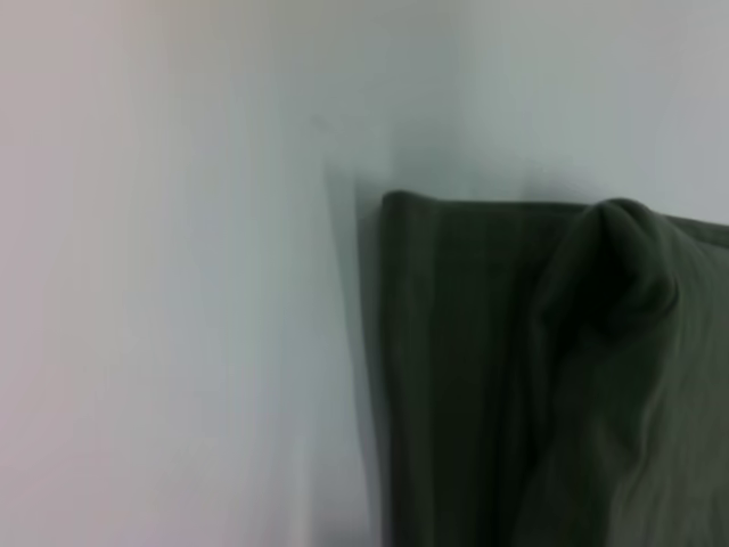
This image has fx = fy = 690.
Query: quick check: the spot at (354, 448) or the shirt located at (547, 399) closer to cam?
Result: The spot at (354, 448)
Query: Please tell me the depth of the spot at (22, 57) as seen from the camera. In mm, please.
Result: Approximately 154 millimetres
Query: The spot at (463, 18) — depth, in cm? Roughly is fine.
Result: Approximately 25 centimetres
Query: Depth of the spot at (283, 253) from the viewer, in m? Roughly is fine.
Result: Approximately 0.19 metres
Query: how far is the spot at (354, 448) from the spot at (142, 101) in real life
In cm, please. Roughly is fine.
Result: Approximately 11 centimetres
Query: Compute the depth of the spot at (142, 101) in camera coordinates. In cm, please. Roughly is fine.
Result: Approximately 17 centimetres
